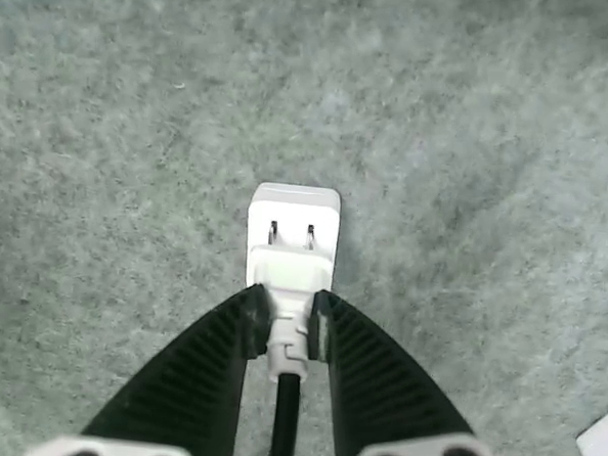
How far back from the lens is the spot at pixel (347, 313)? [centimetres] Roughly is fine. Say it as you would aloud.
Twelve centimetres

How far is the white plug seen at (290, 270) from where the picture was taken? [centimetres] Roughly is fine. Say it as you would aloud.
Fourteen centimetres

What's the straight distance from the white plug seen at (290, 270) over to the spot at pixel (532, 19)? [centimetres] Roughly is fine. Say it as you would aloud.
Eleven centimetres

